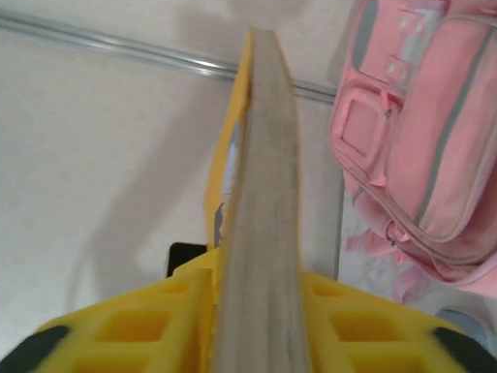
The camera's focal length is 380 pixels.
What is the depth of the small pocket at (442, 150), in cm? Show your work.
Actual size ≈ 21.8 cm
Edge pixels: (416, 225), (491, 18)
Apparent size = sqrt((491 - 416)^2 + (225 - 18)^2) = 220 px
Distance = focal length * actual size / apparent size = 380 * 21.8 / 220 = 37.7 cm
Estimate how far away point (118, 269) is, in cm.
72.5
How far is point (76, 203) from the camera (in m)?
0.741
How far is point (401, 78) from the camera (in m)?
0.485
